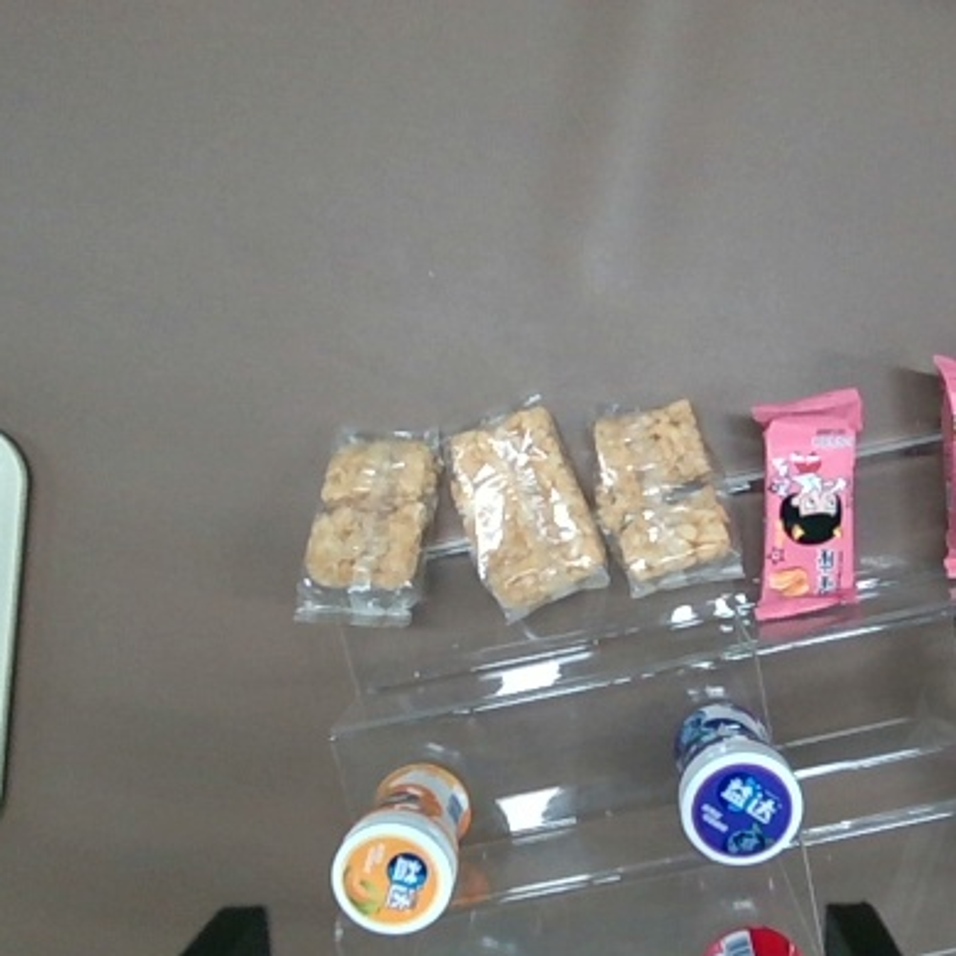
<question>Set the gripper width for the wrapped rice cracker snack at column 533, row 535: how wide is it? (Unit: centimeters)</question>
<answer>About 7.0 centimetres.</answer>
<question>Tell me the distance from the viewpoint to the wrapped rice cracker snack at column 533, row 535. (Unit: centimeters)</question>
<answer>Its depth is about 53.1 centimetres.</answer>
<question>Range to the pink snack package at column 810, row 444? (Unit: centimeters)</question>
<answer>The camera is 50.2 centimetres from the pink snack package at column 810, row 444.</answer>
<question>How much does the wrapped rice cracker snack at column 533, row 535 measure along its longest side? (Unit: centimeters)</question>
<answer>It comes to about 11.3 centimetres.</answer>
